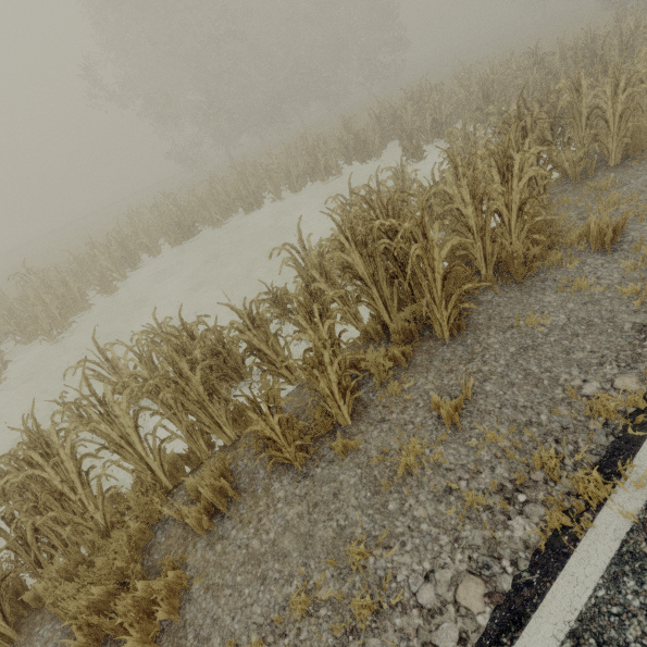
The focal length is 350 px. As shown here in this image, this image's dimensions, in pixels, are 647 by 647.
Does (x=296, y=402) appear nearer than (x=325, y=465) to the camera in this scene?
No

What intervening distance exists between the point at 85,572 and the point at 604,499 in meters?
4.58

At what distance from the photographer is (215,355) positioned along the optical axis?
18.8 feet

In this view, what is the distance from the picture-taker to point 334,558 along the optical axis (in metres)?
2.97

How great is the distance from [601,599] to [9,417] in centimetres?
1166

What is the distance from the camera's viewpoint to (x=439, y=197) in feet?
20.3

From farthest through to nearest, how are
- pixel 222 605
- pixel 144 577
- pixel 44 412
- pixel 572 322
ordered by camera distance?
pixel 44 412
pixel 572 322
pixel 144 577
pixel 222 605

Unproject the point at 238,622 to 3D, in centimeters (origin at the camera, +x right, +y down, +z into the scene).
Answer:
(-68, 239, 285)

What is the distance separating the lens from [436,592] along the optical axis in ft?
8.34

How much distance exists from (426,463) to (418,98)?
17.3 metres

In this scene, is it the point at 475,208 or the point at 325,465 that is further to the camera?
the point at 475,208

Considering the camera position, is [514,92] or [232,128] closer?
[514,92]

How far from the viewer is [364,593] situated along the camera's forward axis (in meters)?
2.70

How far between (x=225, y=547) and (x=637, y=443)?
11.9ft

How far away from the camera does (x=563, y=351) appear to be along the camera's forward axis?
3750mm

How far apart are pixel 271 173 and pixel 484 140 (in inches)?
408

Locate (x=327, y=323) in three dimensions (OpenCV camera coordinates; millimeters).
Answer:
(47, -3, 3655)

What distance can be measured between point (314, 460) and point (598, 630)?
244 centimetres

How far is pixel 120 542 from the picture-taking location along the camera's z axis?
3451 millimetres

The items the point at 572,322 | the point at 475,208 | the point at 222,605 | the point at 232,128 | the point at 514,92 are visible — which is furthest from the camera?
the point at 232,128

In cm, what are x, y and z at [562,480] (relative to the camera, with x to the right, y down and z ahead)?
(190, 124, 279)

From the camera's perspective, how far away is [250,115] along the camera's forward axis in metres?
28.4

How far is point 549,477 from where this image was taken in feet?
9.34
